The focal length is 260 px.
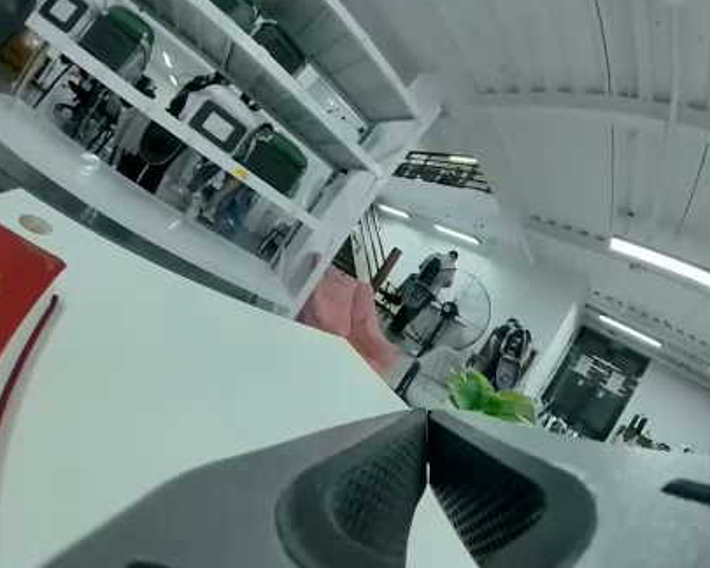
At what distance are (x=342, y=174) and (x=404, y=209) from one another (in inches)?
166.13

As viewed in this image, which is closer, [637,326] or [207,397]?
[207,397]

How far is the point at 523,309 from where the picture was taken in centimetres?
381.6

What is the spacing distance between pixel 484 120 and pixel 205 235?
2.544 meters

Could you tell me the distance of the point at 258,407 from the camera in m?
0.322

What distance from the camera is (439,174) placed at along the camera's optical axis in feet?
16.782

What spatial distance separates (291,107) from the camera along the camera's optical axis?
1.225 m

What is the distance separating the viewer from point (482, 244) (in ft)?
15.344

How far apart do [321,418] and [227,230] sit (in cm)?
439.8

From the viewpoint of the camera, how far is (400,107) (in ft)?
4.471

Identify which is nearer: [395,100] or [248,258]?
[395,100]

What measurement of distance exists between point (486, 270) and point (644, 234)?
9.354ft

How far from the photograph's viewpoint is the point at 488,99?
1.825 meters

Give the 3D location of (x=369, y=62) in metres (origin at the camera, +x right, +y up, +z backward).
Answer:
(0.013, 1.138, -1.134)

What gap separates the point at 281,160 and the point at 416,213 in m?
4.781

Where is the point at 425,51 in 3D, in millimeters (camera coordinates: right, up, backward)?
(478, 1967, -1737)

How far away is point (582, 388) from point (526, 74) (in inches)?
219.74

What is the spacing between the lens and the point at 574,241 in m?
2.615

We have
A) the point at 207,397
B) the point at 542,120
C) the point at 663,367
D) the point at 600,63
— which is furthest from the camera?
the point at 663,367

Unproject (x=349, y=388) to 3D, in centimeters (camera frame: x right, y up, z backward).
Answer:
(-1.5, -20.4, -50.9)

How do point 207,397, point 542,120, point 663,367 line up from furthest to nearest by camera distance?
1. point 663,367
2. point 542,120
3. point 207,397

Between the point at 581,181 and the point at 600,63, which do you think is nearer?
the point at 600,63

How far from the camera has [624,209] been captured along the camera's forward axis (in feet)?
5.587
